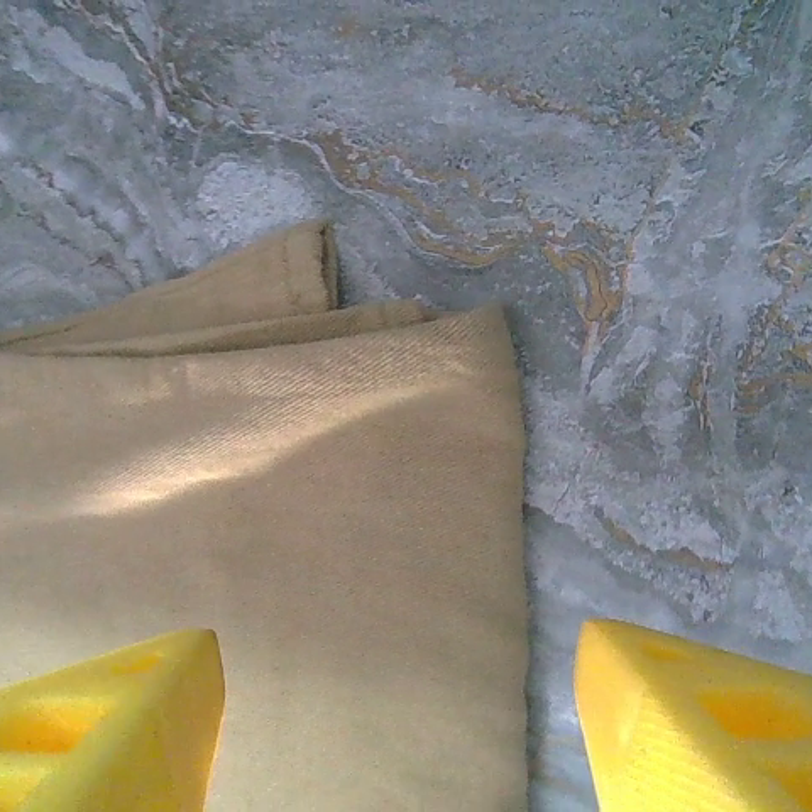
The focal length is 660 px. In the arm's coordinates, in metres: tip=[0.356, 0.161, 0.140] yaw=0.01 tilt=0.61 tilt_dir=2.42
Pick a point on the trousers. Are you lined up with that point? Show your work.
Trousers: pixel (186, 491)
Where the gripper would land if lowered straight down: (583, 501)
Gap right in the picture ≈ -0.134 m
Gap up in the picture ≈ -0.001 m
Picture right, in the arm's axes = (cos(yaw), sin(yaw)) = (cos(0.01), sin(0.01)) = (1.000, 0.010)
Picture up, in the arm's axes = (-sin(yaw), cos(yaw)) = (-0.010, 1.000)
Move = gap right × picture right + gap up × picture up = -0.134 × (1.000, 0.010) + (-0.001) × (-0.010, 1.000) = (-0.134, -0.002) m
Goal = tip + move = (0.356, 0.161) + (-0.134, -0.002) = (0.222, 0.159) m
Distance to move = √((-0.134)² + (-0.002)²) = 0.134 m
Lined up (within 0.02 m)? 0.134 ≥ 0.02, so no
